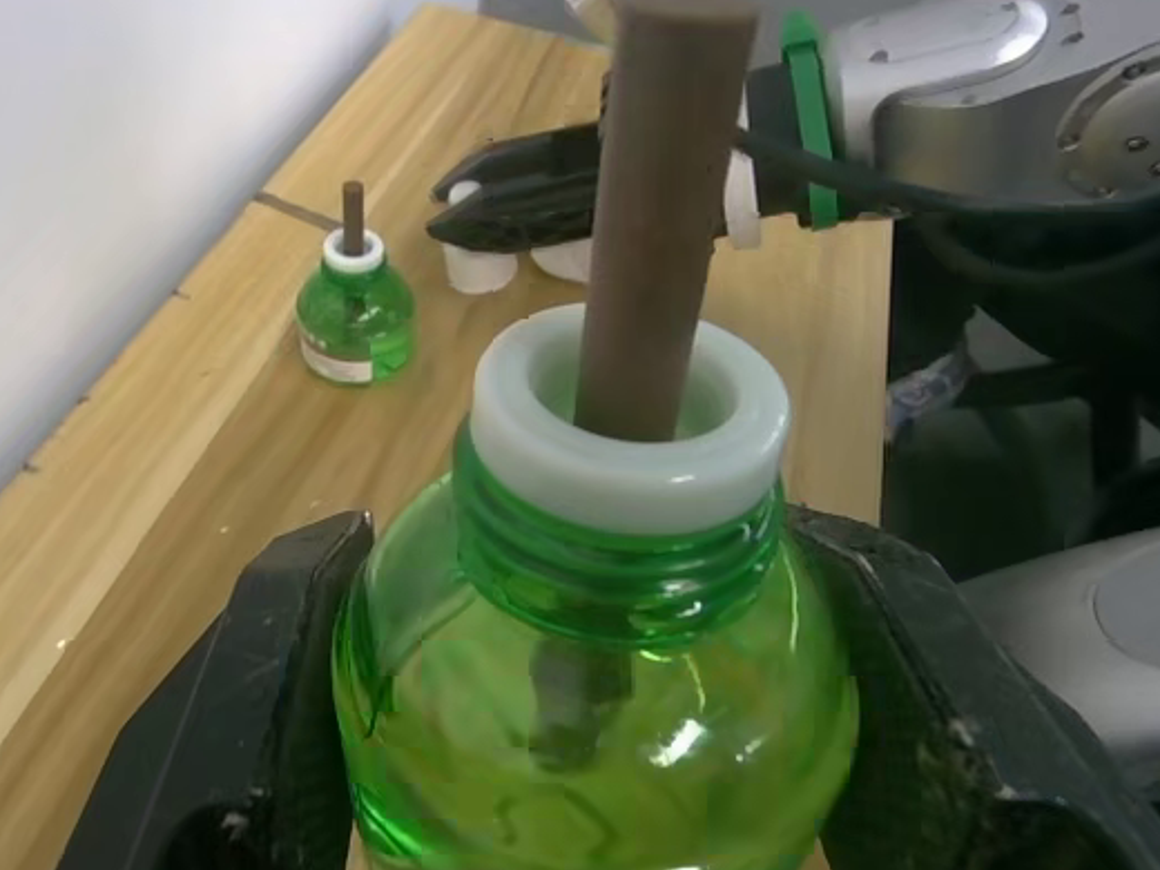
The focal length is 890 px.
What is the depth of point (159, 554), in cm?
29.5
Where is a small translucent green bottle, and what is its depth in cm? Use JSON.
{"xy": [355, 304], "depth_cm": 32.2}
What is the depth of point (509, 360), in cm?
6.6
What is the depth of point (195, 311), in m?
0.354
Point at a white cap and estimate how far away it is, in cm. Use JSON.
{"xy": [683, 485], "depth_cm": 5.7}
